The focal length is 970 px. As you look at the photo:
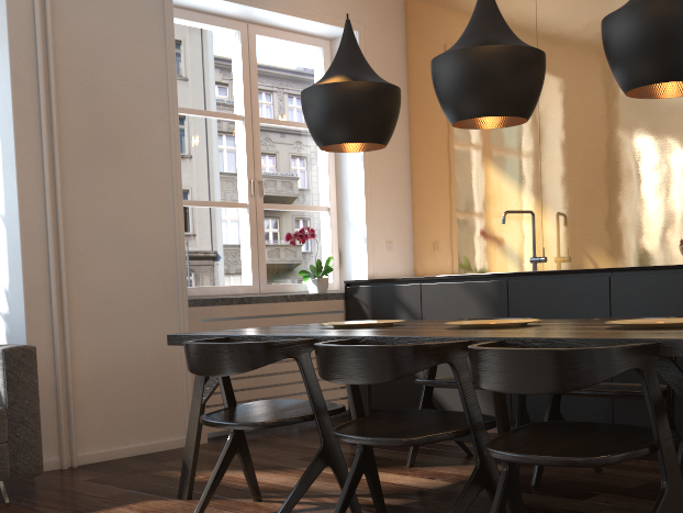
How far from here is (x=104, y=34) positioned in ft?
16.9

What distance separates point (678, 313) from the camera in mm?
4582

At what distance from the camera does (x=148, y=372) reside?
5182mm

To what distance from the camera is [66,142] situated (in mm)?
4941

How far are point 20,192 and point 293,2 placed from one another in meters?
2.19

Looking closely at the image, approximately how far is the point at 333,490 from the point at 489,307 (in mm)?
1787

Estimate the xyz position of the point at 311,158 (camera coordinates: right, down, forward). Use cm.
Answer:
(-190, -616, 6273)

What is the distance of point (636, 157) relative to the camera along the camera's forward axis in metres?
5.52

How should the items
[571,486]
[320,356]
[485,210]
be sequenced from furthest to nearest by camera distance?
[485,210], [571,486], [320,356]

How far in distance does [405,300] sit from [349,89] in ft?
7.27

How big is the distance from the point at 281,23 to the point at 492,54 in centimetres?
307

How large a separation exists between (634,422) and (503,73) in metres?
2.20

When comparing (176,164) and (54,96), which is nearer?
(54,96)

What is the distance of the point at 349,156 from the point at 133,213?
179 centimetres

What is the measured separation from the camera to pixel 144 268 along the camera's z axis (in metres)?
5.21

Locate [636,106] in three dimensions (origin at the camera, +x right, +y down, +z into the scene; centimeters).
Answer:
(166, -84, 553)

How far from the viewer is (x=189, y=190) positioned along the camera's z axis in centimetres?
5323

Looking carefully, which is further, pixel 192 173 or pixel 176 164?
pixel 192 173

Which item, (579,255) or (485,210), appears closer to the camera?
(579,255)

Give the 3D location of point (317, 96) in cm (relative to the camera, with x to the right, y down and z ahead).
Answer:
(-9, -62, 389)

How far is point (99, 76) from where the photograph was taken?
5095 millimetres

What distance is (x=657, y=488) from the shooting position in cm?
374

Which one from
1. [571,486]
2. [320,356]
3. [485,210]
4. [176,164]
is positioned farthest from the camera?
[485,210]
